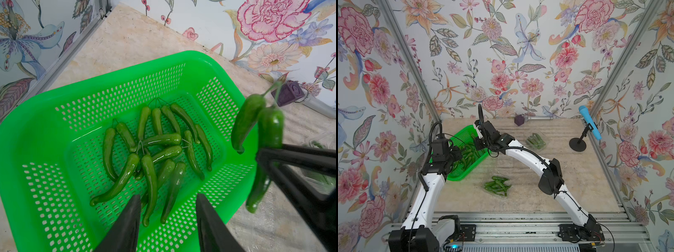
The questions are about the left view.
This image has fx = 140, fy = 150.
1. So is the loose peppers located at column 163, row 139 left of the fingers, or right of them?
Left.
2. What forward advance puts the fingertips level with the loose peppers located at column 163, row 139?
16.9 cm.
